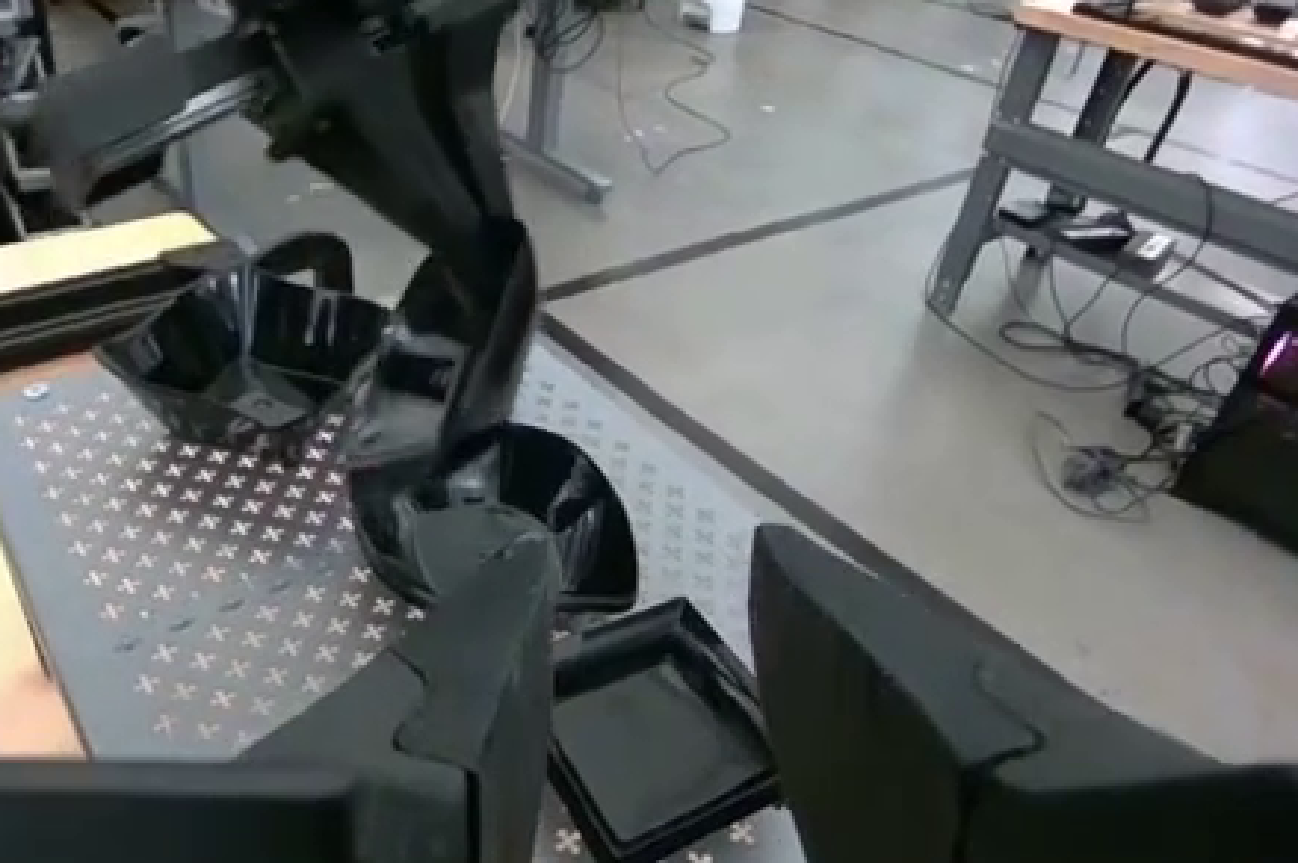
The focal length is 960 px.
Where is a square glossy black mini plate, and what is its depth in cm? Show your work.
Position in the image: (660, 769)
Opposite edges: (601, 625), (705, 834)
Size in the image = √((705 - 601)² + (834 - 625)²) = 233 px
Physical size ≈ 6.4 cm
Distance = focal length × physical size / size in the image = 960 × 6.4 / 233 = 26.4 cm
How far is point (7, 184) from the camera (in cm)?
206.2
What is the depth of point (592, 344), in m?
2.37
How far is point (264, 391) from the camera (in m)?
0.38
